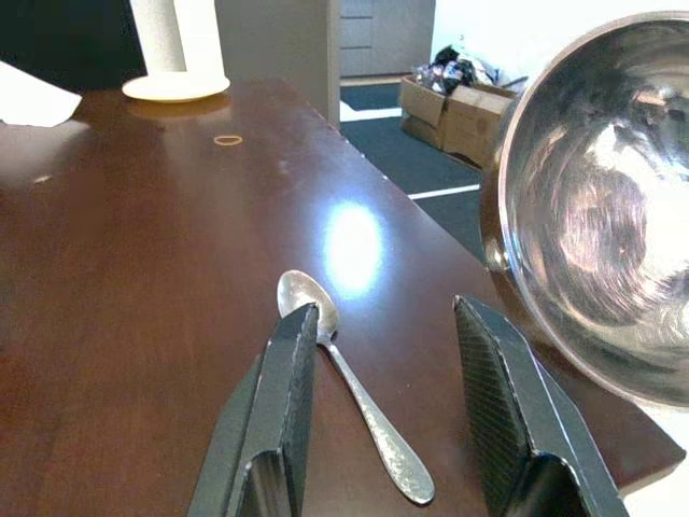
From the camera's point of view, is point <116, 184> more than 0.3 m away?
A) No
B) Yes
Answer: B) Yes
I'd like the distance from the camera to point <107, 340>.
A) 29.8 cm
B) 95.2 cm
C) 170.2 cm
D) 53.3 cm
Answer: A) 29.8 cm
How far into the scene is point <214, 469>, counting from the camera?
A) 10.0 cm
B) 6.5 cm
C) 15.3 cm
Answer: B) 6.5 cm
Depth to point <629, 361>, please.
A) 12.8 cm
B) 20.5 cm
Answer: B) 20.5 cm
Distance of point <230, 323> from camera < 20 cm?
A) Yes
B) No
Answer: B) No
